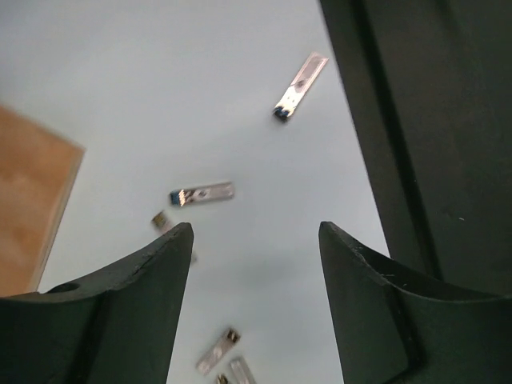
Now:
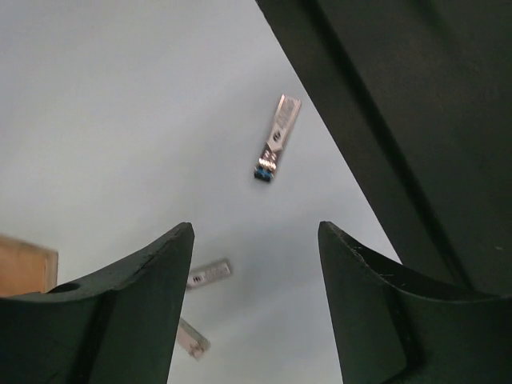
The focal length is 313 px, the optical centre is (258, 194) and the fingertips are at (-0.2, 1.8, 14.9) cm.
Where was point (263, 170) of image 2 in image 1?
[282, 109]
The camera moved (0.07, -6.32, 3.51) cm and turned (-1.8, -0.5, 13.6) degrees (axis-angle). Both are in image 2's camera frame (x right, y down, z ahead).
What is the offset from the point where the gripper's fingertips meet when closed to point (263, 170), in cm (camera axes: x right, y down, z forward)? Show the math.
Same point in image 1: (282, 109)
Lens distortion: small
With the camera's turn undone = (282, 109) rotated by (1.8, 0.5, -13.6) degrees = (263, 95)
Disparity in y = 95 − 170 = -75 px
Pixels from centre = 95 − 194 = -99 px
Depth = (focal length × move down − pixels from centre × move ahead) / disparity = (313 × (-6.32) − (-99) × 3.51) / (-75) = (-1978.16 − (-347.49)) / (-75) = -1630.67 / (-75) = 21.7 cm
Right of the camera = (x − centre x) × depth / focal length = (263 − 258) × 21.7 / 313 = 0.3 cm
Down from the camera = (y − centre y) × depth / focal length = (170 − 194) × 21.7 / 313 = -1.7 cm
Offset = (right, down, depth) − fingertips = (0.3, -1.7, 21.7) − (-0.2, 1.8, 14.9) = (0.5, -3.5, 6.8) cm
Would the fingertips close on that exact spot? no
